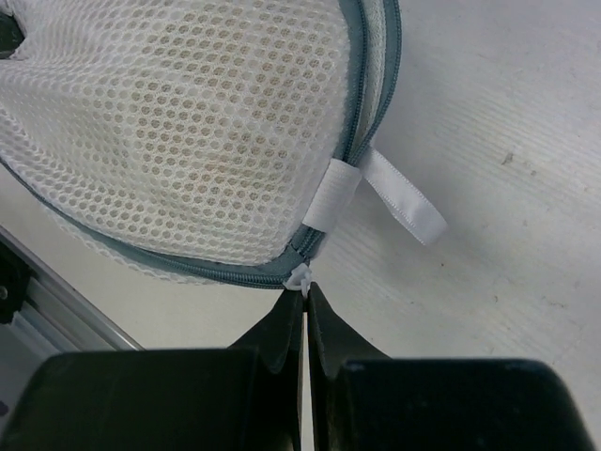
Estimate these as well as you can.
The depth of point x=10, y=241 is 35.0 cm.
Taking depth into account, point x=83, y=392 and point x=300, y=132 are 9.9 cm apart.
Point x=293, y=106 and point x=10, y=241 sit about 36.8 cm from each other.
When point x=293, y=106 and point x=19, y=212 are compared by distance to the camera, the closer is point x=293, y=106.
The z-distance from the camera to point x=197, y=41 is 11.4 cm.
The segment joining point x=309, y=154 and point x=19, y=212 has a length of 35.4 cm.
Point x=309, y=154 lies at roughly 12.0 cm from the camera.
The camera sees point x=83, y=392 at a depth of 3.2 cm.
